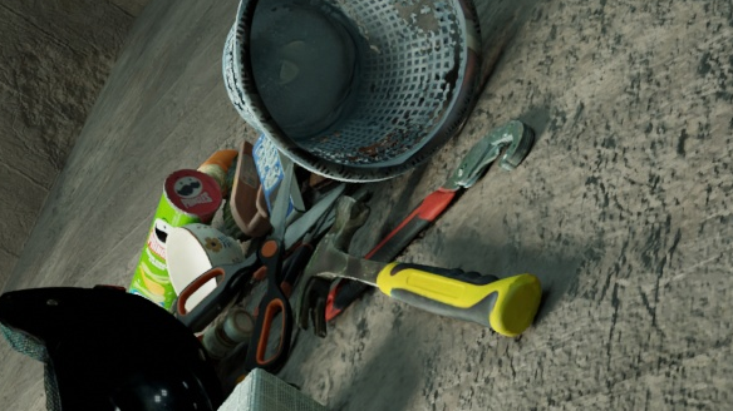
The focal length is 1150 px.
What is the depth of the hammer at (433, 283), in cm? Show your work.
Edges: (317, 244), (523, 333)
Physical size parallel to the image plane: about 17.4 cm
Size in the image = sqrt((523 - 317)^2 + (333 - 244)^2) = 224 px
Depth = focal length * physical size / size in the image = 1150 * 17.4 / 224 = 89.3 cm
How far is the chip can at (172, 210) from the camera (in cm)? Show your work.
Edges: (204, 171), (144, 297)
Physical size parallel to the image plane: about 17.5 cm
Size in the image = sqrt((204 - 144)^2 + (297 - 171)^2) = 140 px
Depth = focal length * physical size / size in the image = 1150 * 17.5 / 140 = 143.8 cm
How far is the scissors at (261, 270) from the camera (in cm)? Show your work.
Edges: (280, 154), (209, 357)
Physical size parallel to the image plane: about 21.4 cm
Size in the image = sqrt((280 - 209)^2 + (357 - 154)^2) = 215 px
Depth = focal length * physical size / size in the image = 1150 * 21.4 / 215 = 114.5 cm
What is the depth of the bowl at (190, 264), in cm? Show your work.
Edges: (184, 225), (184, 315)
Physical size parallel to the image plane: about 10.3 cm
Size in the image = 315 - 225 = 90 px
Depth = focal length * physical size / size in the image = 1150 * 10.3 / 90 = 131.6 cm
